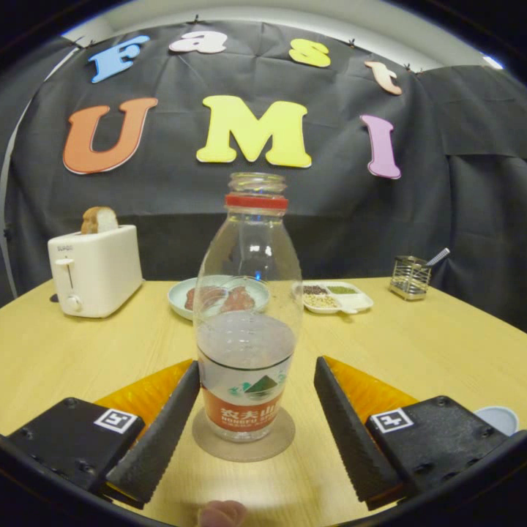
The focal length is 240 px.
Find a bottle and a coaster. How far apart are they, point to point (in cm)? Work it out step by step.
Bottle: at (248, 286), depth ≈ 10.5 cm
Coaster: at (255, 451), depth ≈ 14.0 cm
Offset across the image ≈ 15.7 cm
Depth offset = 14.0 - 10.5 = 3.5 cm
Distance = √(offset across the image² + depth offset²) = √(15.7² + 3.5²) = 16.1 cm
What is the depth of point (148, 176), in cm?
53.9
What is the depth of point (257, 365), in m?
0.113
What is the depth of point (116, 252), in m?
0.372
